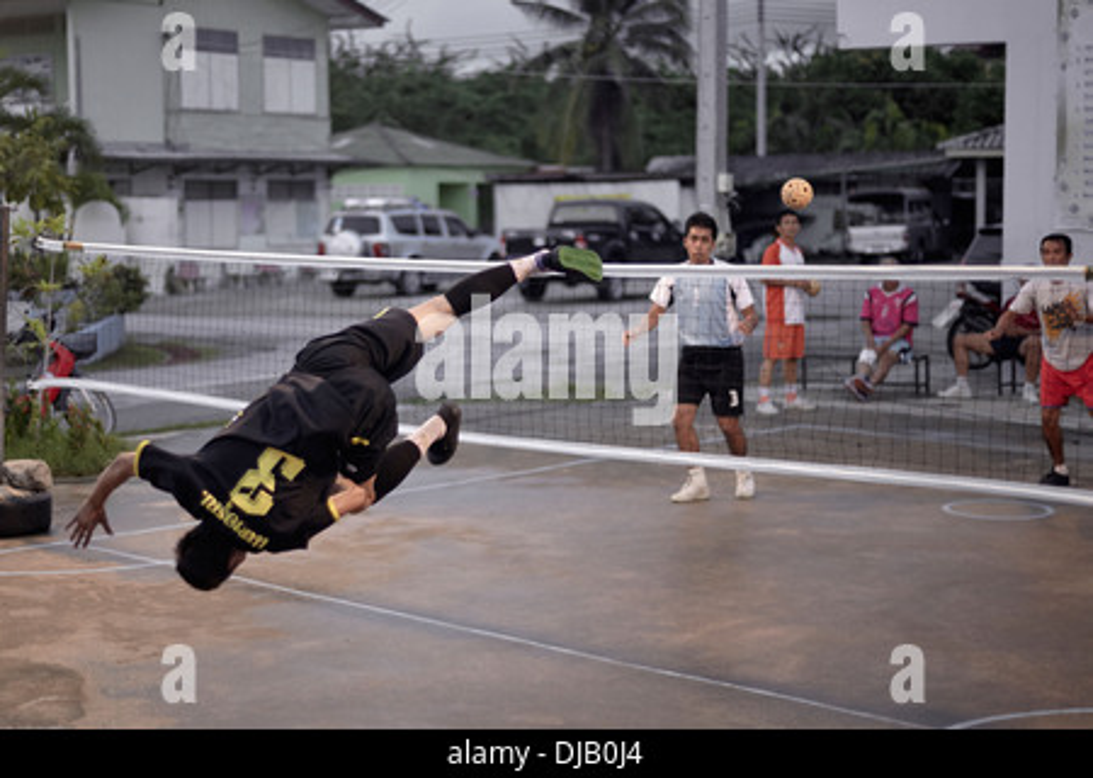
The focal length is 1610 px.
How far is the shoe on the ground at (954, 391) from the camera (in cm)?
1781.2
